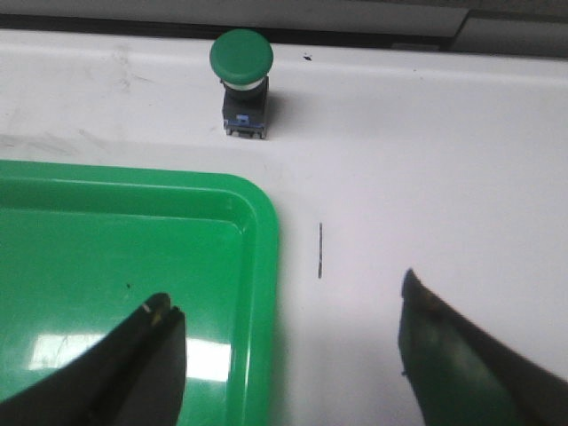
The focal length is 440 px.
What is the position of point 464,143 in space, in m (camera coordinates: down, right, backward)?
(-0.045, 0.140, -0.335)

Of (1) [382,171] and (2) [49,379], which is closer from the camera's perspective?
(2) [49,379]

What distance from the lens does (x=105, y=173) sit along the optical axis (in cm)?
27.9

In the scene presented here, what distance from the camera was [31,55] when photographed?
0.348m

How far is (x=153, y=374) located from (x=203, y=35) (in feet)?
1.062

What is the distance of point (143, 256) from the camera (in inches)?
11.54

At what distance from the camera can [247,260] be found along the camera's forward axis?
0.929 feet

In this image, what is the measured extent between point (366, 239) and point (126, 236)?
0.165m

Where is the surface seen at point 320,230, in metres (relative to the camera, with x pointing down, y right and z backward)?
(0.019, 0.028, -0.307)

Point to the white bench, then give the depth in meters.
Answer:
[426,160], 0.329 meters

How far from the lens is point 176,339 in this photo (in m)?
0.107

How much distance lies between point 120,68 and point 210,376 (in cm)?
24.1

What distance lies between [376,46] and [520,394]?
1.131 feet

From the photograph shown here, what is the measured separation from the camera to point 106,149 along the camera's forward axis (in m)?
0.320

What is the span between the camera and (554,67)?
362 millimetres

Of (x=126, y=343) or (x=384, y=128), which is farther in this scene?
(x=384, y=128)

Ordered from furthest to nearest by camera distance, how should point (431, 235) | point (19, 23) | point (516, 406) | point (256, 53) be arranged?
1. point (19, 23)
2. point (431, 235)
3. point (256, 53)
4. point (516, 406)

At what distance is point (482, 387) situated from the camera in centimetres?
7.1
